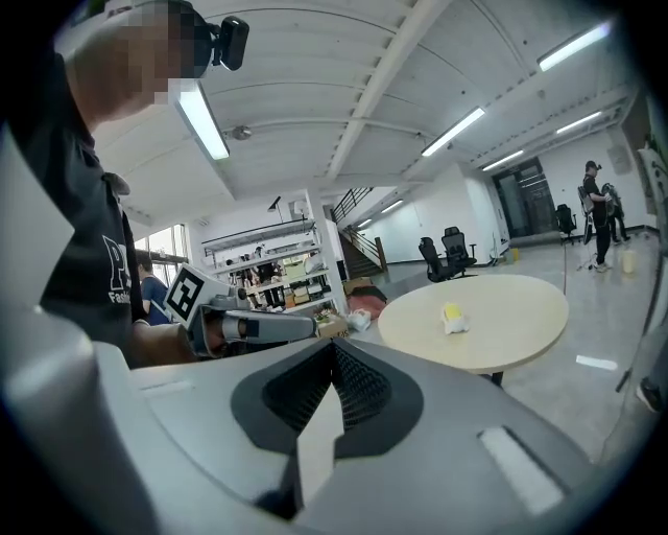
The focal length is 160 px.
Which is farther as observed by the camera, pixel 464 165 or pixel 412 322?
pixel 464 165

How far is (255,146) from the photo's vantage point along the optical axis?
5.828 feet

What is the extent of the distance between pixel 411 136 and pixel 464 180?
2.245 metres

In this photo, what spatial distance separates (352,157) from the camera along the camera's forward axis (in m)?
2.636

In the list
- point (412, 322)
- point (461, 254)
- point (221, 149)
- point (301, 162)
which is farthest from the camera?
point (461, 254)

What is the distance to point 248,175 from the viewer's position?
2341mm

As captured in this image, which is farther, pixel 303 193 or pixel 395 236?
pixel 395 236

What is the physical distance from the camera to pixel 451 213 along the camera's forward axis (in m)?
3.768

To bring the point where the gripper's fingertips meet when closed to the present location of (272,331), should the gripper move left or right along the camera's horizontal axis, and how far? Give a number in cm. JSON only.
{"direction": "left", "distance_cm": 5.9}

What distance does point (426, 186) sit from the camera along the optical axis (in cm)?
428.7

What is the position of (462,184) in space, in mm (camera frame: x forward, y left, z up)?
(3196, -3371, 1970)

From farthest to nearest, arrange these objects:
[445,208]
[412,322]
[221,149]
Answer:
[445,208]
[221,149]
[412,322]

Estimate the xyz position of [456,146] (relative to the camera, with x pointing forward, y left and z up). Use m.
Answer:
(2.478, -2.695, 2.476)

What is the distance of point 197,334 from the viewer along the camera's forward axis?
0.420 feet

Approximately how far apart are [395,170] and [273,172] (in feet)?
9.226

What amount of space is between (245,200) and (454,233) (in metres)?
4.309

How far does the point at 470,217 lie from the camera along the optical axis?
328.2 cm

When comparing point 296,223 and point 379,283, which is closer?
point 296,223

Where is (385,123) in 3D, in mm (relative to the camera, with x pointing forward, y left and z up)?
(1650, -694, 1802)

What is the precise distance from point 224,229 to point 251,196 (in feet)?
19.706

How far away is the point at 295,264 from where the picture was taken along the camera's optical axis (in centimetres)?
239.7

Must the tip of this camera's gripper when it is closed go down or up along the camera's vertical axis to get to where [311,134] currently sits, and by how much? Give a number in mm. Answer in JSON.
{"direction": "up", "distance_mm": 1809}

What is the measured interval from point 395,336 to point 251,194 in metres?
3.137

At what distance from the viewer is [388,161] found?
9.742 ft

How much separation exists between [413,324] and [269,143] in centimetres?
256.4

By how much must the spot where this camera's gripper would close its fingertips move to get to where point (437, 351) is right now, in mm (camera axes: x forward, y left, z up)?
(340, -371, -264)

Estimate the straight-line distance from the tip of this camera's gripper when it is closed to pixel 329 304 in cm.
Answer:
274.4
